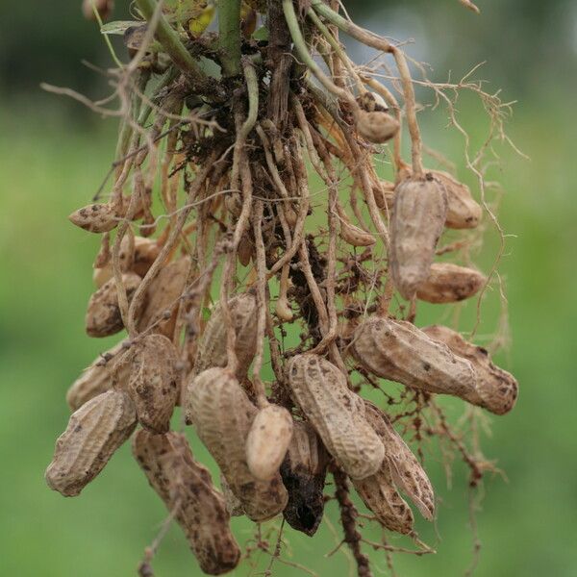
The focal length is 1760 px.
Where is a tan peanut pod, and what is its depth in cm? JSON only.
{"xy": [230, 439], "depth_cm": 44.1}
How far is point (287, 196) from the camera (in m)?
0.482
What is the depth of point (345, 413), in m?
0.455
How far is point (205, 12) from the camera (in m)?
0.498
